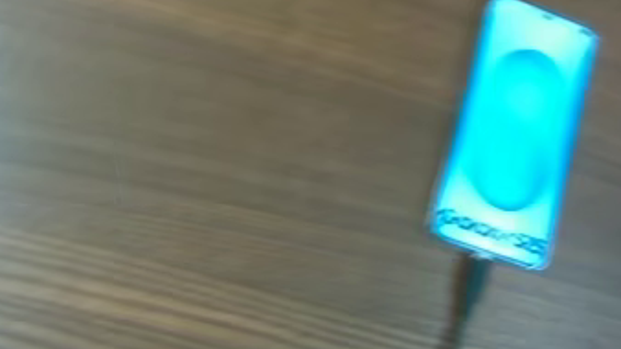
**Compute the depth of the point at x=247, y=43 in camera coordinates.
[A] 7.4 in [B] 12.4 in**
B

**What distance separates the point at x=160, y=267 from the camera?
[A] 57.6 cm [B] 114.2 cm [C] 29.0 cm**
C

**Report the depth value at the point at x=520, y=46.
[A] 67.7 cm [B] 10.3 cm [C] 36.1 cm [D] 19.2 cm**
C

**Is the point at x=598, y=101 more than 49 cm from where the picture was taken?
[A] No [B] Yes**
A

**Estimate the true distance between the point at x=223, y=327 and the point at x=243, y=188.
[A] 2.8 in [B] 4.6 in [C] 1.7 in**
A

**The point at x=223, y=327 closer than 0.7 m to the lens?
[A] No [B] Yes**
B

